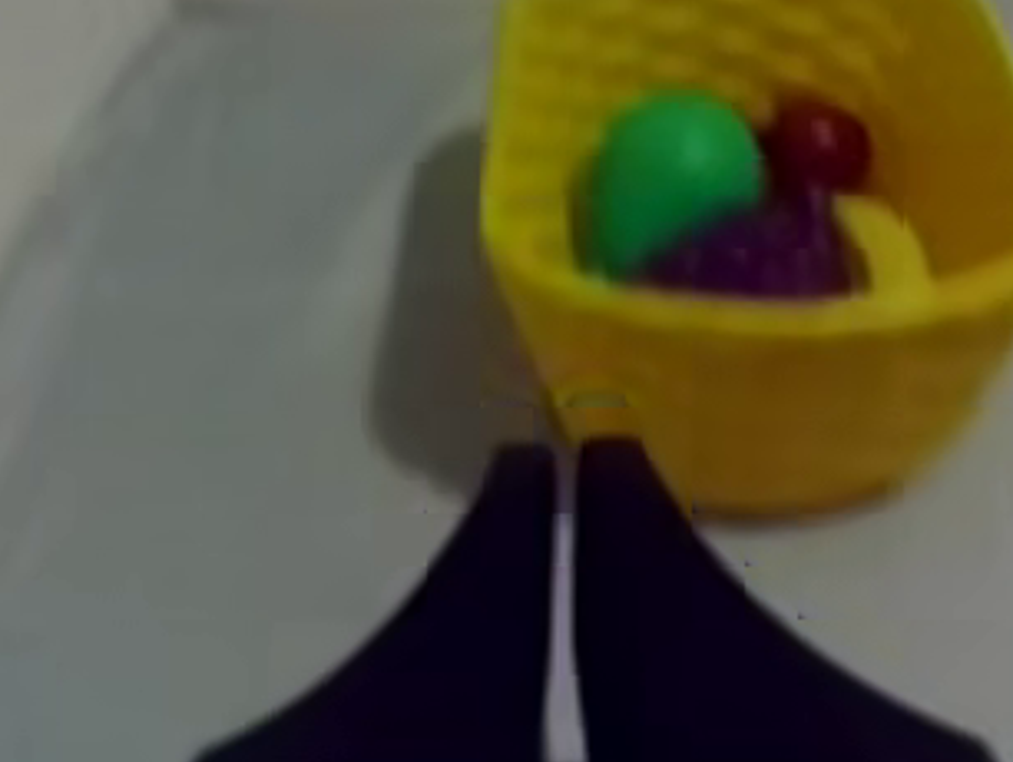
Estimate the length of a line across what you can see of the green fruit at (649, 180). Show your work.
Physical span: about 7.2 cm
Edge pixels: (591, 215), (745, 125)
Apparent span = sqrt((745 - 591)^2 + (215 - 125)^2) = 178 px
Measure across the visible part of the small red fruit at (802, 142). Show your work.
Physical span: about 4.6 cm
Edge pixels: (762, 140), (868, 147)
Apparent span = sqrt((868 - 762)^2 + (147 - 140)^2) = 106 px
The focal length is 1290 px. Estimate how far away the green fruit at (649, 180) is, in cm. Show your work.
Depth = focal length * physical span / apparent span = 1290 * 7.2 / 178 = 52.2 cm
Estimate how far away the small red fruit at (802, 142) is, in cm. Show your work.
Depth = focal length * physical span / apparent span = 1290 * 4.6 / 106 = 56.0 cm
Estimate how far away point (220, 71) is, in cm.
72.0
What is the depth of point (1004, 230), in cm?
43.5
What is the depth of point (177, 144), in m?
0.668
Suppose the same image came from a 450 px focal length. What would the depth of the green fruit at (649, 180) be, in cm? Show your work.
Depth = focal length * physical span / apparent span = 450 * 7.2 / 178 = 18.2 cm
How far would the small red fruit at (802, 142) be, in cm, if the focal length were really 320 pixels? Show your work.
Depth = focal length * physical span / apparent span = 320 * 4.6 / 106 = 13.9 cm
